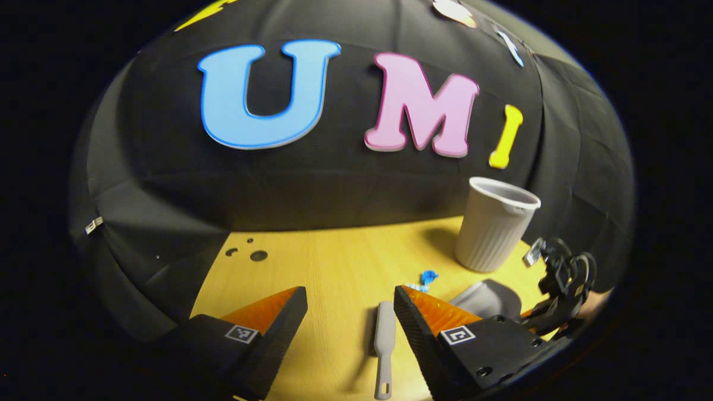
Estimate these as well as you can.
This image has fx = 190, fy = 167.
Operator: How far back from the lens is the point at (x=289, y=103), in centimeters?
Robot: 33.4 centimeters.
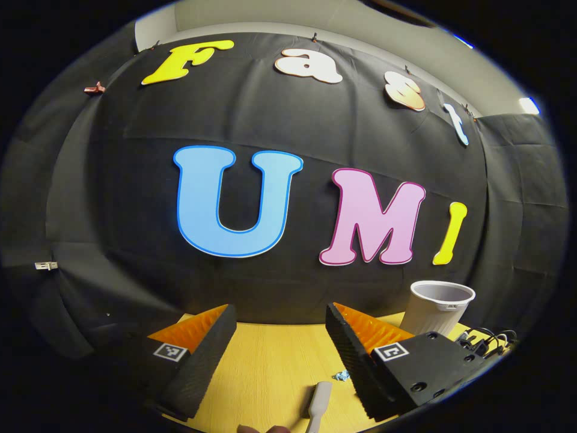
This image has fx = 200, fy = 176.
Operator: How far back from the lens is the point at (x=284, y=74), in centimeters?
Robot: 49.0 centimeters.
